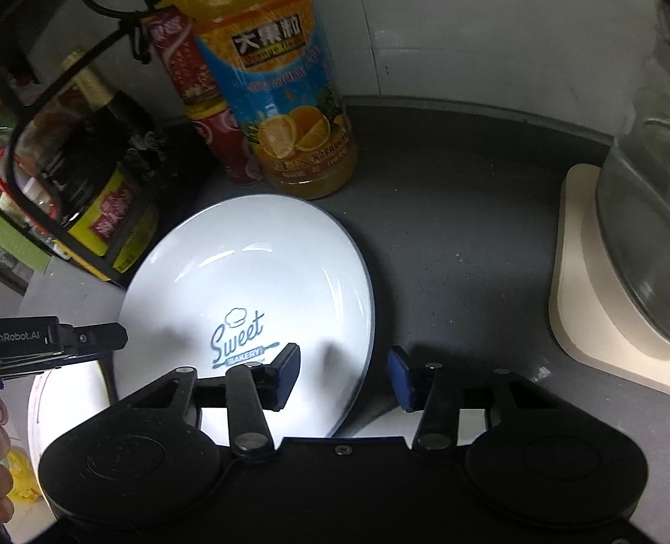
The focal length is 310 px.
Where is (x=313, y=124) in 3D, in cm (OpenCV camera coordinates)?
(-2.1, -10.0, 18.5)

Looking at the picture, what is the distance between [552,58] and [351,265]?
20.9cm

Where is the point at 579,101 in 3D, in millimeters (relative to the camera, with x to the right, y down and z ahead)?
(180, -136, 160)

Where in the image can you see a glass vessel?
(645, 230)

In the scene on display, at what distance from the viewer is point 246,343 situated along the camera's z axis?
199 mm

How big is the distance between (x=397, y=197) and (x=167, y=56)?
0.214 metres

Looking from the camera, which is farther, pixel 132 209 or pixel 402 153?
pixel 402 153

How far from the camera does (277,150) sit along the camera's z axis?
0.645 ft

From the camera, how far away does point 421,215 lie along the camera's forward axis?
221 millimetres

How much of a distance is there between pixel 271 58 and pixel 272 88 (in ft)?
0.067

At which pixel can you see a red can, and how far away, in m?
(217, 121), 0.210 m

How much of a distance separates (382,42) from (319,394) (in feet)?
0.799

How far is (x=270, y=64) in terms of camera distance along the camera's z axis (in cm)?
14.0

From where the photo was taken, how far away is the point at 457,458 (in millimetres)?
51

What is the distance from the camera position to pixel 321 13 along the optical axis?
0.555 feet

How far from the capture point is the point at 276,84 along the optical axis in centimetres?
15.2

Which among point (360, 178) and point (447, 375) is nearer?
point (447, 375)

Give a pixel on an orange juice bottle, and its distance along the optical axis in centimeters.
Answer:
(284, 96), 16.1 centimeters

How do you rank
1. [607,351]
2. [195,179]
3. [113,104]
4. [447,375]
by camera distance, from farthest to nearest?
[195,179] → [113,104] → [607,351] → [447,375]

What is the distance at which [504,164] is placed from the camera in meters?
0.227
